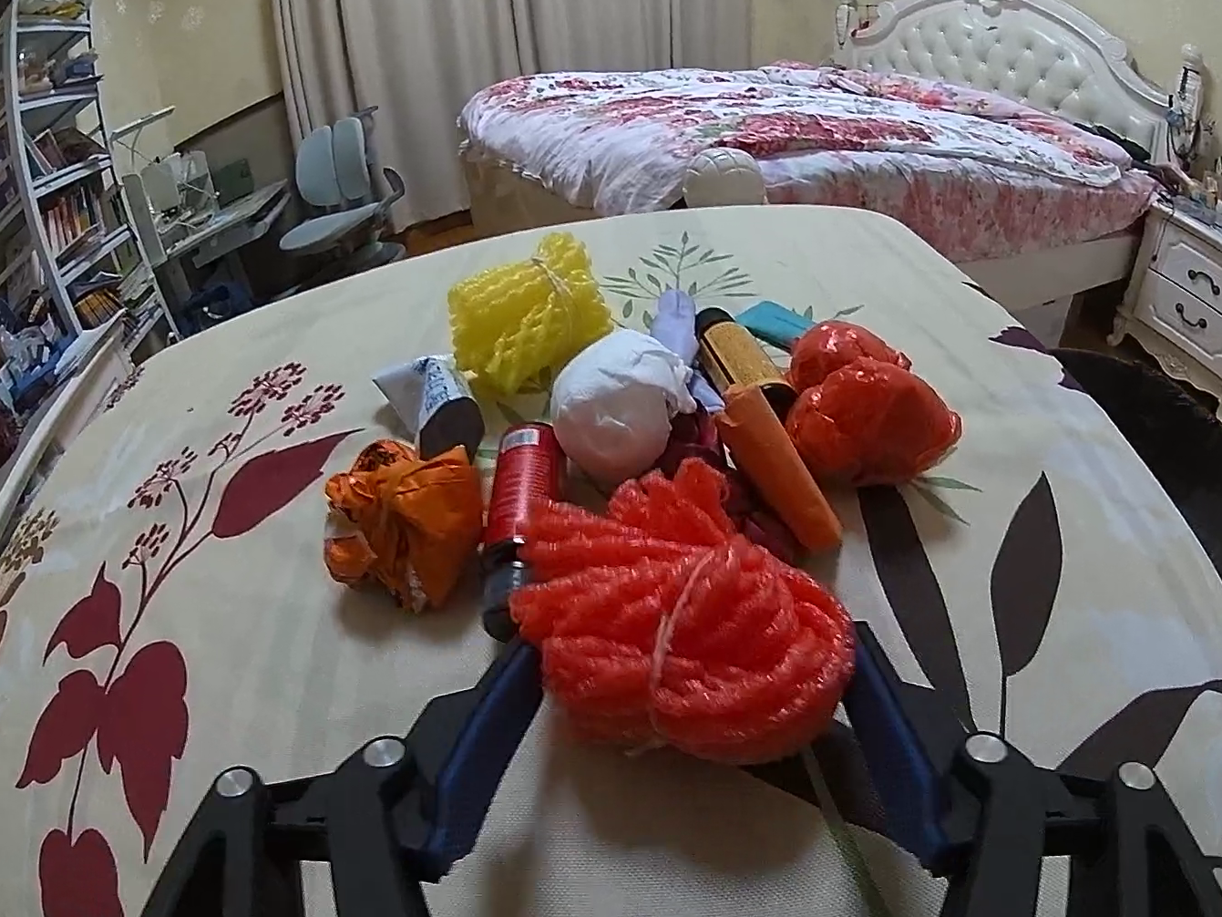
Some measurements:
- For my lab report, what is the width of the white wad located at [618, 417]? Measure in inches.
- around 1.4 inches
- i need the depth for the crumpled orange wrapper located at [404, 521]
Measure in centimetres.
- around 13.8 centimetres
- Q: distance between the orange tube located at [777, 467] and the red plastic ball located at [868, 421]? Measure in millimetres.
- around 31 millimetres
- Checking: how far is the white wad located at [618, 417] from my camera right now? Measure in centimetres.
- around 15.2 centimetres
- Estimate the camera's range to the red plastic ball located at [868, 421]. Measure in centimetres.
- around 15.5 centimetres
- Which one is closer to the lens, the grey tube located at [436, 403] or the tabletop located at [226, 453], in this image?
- the grey tube
